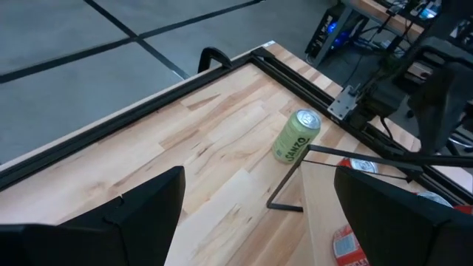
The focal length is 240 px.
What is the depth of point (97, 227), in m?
0.056
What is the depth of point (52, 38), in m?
1.757
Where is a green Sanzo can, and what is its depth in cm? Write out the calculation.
Location: (297, 137)
Edges: (276, 159), (315, 111)
Span in pixels = √((315 - 276)² + (159 - 111)²) = 62 px
Actual span ≈ 13.7 cm
Depth = focal length · actual span / span in pixels = 240 · 13.7 / 62 = 53.0 cm
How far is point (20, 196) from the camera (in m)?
0.361
